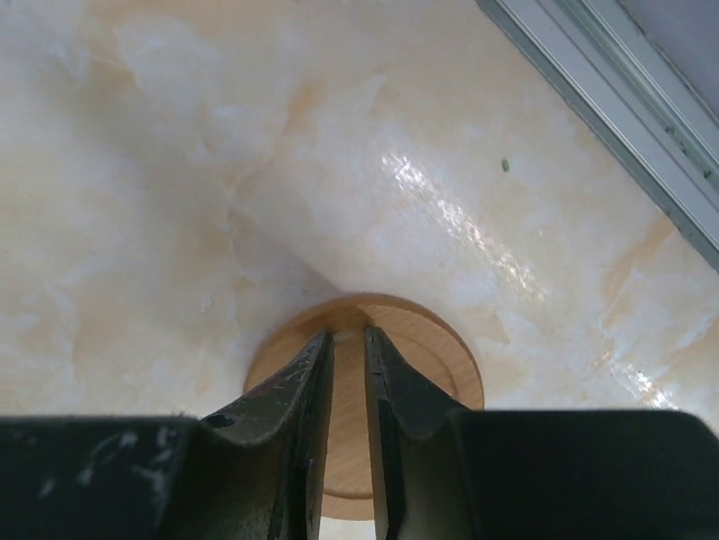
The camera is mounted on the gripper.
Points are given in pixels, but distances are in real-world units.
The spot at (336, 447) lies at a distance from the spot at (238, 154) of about 11.1 centimetres.
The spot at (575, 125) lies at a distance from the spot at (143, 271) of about 15.3 centimetres.
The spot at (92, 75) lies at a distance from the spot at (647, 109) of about 21.4 centimetres.
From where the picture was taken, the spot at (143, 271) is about 14.7 centimetres away.
